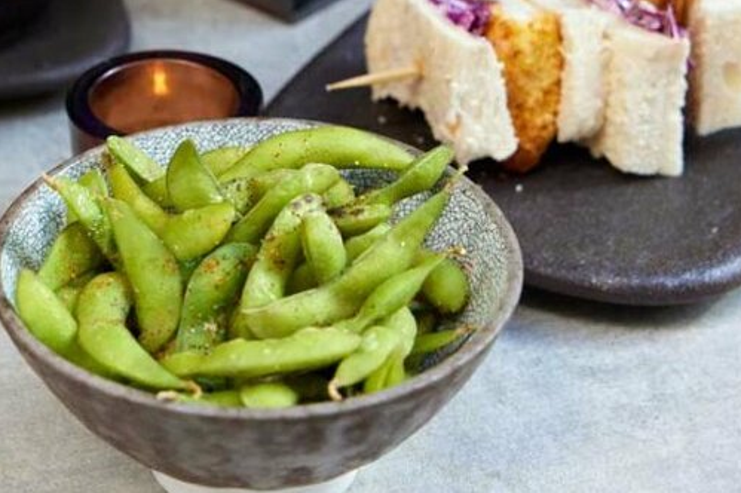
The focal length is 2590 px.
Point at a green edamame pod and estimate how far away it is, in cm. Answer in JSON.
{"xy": [349, 279], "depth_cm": 67.9}
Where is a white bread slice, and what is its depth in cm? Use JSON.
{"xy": [631, 83], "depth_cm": 80.1}
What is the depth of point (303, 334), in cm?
65.9
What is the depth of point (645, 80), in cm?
80.1
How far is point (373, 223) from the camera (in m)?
0.70
